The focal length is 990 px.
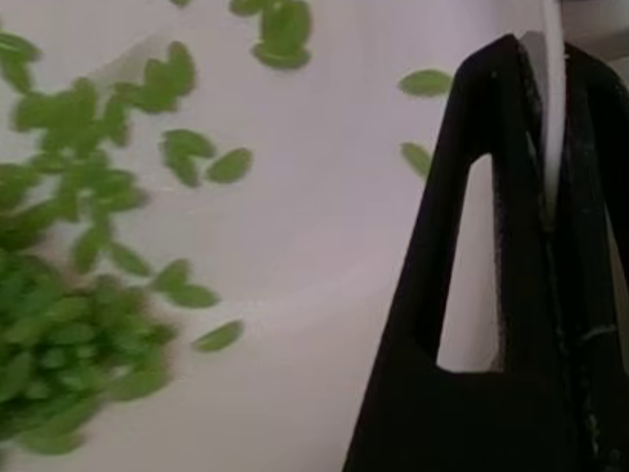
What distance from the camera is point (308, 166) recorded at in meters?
0.174

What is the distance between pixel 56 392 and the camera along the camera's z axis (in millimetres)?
179

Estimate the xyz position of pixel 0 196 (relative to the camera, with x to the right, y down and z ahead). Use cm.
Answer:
(-5.4, -0.8, 18.2)

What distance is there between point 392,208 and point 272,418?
4.0cm

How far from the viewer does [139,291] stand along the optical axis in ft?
0.606

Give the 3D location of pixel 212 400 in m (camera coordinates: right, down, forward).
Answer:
(-0.017, 0.028, 0.177)

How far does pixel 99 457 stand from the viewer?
17.4 centimetres

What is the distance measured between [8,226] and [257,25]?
0.185 feet

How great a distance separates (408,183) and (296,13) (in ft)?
0.113

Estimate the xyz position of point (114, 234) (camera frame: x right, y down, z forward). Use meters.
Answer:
(-0.035, -0.001, 0.184)

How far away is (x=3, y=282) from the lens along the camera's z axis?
0.179 meters

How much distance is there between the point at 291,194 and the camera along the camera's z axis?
176 millimetres

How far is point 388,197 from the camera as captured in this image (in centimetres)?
17.1

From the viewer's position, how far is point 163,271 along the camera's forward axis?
7.24 inches

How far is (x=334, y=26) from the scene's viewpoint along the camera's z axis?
164 mm
